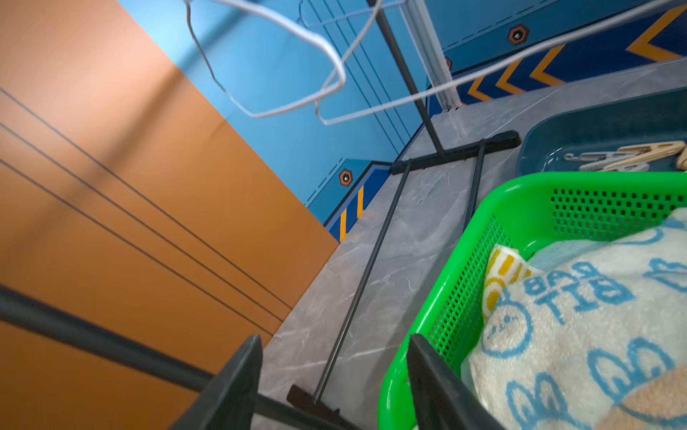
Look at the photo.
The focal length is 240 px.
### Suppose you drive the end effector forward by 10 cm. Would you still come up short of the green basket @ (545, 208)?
yes

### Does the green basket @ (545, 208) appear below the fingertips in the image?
no

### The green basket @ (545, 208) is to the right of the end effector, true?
yes

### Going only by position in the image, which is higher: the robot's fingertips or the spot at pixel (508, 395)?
the robot's fingertips

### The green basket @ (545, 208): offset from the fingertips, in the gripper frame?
right 29.1 cm, then down 6.0 cm, then forward 23.8 cm

